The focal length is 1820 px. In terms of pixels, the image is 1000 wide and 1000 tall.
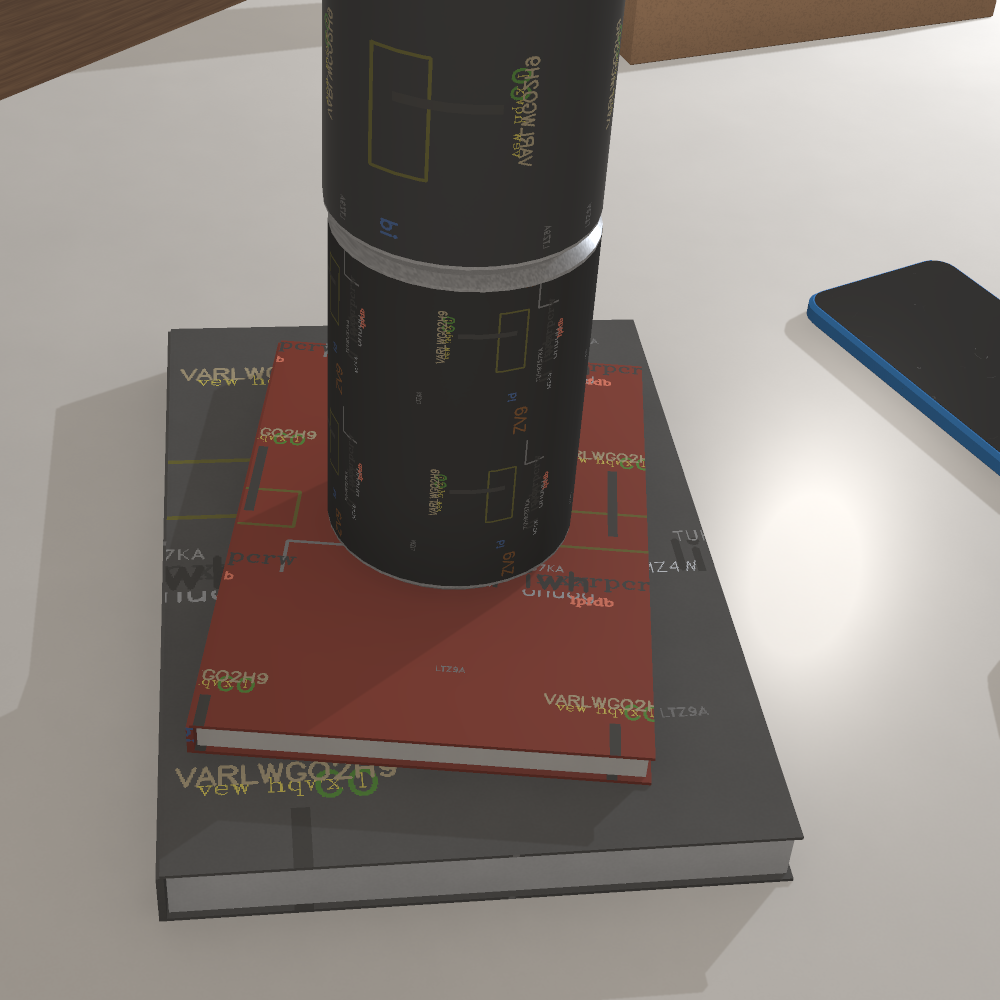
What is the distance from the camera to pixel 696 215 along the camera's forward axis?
2.510 feet

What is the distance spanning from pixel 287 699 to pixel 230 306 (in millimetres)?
240

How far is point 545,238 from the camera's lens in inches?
17.87

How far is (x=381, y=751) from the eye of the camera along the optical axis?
0.49 metres

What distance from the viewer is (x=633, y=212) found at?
76.4 cm

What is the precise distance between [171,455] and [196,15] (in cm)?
190.2

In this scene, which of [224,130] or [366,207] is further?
[224,130]

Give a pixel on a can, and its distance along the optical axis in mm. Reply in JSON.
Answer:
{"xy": [455, 412], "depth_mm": 485}

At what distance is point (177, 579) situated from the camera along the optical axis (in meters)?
0.54

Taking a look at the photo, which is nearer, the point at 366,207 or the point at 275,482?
the point at 366,207

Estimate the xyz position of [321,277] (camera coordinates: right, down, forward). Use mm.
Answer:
(-70, -87, 710)

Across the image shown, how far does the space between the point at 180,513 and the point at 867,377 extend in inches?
10.51

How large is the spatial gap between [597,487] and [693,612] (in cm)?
5.4

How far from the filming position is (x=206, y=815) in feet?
1.55

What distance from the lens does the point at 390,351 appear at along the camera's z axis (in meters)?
0.48

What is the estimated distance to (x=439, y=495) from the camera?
503 millimetres

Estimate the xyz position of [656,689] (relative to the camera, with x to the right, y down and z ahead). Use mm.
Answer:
(45, 54, 519)

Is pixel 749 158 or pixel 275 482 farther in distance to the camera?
pixel 749 158
